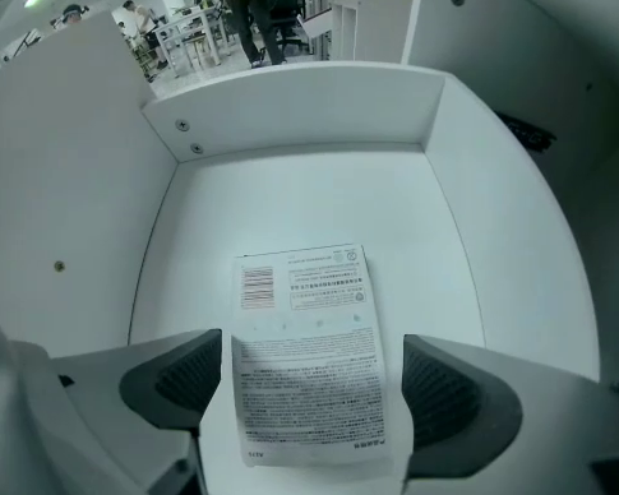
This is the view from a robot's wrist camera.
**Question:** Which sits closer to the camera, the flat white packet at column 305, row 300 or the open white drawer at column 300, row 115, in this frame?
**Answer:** the flat white packet

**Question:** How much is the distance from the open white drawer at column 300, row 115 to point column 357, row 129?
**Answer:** around 5.6 centimetres

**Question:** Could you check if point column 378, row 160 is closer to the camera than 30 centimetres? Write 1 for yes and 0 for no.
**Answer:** 1

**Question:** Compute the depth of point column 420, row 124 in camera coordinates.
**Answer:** around 15.1 centimetres

